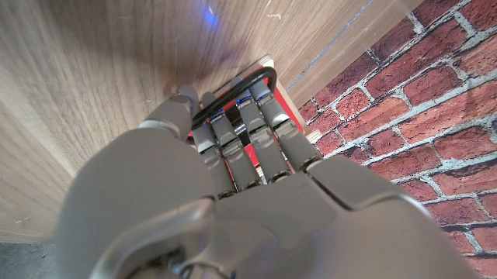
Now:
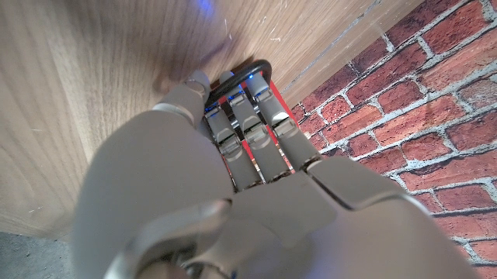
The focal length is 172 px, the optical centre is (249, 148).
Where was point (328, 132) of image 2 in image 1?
[344, 129]
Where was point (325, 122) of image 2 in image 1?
[341, 119]
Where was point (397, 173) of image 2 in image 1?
[429, 175]
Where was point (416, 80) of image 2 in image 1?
[453, 64]
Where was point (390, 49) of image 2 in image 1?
[418, 31]
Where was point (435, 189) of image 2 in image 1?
[479, 194]
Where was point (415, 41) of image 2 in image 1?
[450, 18]
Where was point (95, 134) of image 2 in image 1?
[62, 139]
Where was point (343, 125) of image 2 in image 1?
[362, 121]
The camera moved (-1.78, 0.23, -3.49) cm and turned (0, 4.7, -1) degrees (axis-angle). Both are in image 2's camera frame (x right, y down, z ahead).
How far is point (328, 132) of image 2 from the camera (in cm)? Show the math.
Match in image 1: (344, 129)
Lens distortion: small
With the camera's turn undone = (344, 129) rotated by (0, -4.7, 1) degrees = (327, 131)
Disparity in x = 327 - 328 = -1 px, too small to triangulate
Estimated depth ~ 63.7 cm
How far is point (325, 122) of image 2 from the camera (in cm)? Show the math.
Match in image 1: (341, 119)
Lens distortion: small
With the camera's turn undone = (341, 119) rotated by (0, -4.7, 1) degrees = (324, 122)
Disparity in x = 324 - 325 = -1 px, too small to triangulate
Estimated depth ~ 63.1 cm
